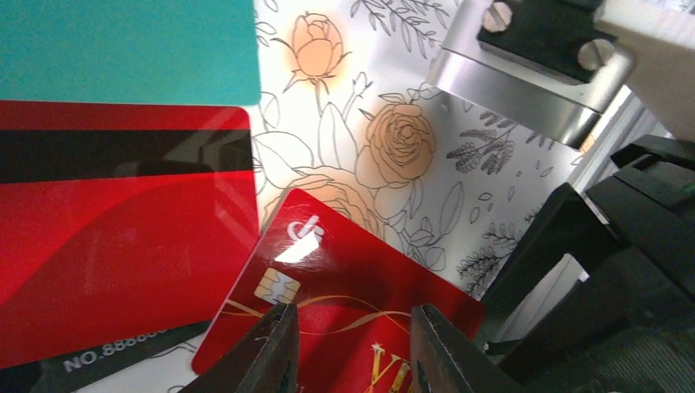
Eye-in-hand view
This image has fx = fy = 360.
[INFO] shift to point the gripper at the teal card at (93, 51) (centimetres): left 6 and up 7
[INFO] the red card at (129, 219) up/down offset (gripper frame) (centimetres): up 3
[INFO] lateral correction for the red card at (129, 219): left
